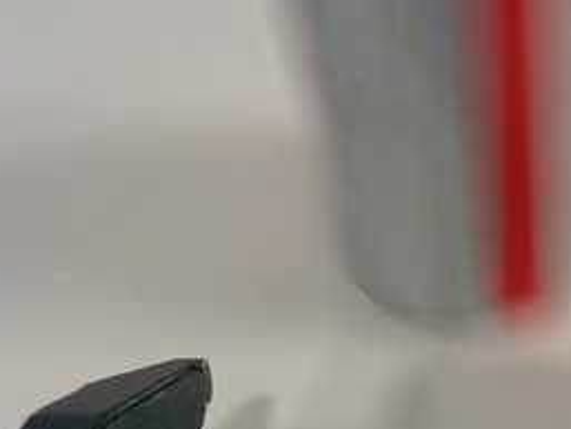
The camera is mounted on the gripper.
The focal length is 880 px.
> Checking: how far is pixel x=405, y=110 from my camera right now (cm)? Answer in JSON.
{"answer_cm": 10.5}
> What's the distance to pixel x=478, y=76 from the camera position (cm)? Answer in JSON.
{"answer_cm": 9.6}
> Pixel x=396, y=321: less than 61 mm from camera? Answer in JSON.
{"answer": false}
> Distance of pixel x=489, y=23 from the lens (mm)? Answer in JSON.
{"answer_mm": 90}
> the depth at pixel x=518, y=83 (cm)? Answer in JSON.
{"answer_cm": 9.5}
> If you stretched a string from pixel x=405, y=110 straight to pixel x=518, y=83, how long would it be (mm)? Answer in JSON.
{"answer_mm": 15}
